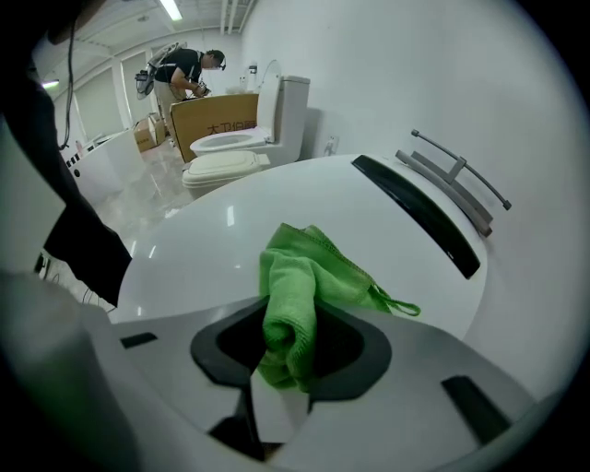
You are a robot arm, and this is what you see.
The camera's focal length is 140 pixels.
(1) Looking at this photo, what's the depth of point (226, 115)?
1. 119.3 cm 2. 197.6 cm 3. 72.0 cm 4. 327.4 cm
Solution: 3
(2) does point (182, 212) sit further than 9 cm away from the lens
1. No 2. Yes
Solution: 2
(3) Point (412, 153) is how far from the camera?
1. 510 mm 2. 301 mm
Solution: 2
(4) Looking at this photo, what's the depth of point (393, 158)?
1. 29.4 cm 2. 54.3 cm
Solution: 1
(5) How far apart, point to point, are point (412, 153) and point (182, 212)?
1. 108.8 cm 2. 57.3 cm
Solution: 2
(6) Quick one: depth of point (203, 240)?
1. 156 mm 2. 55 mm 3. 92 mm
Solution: 1
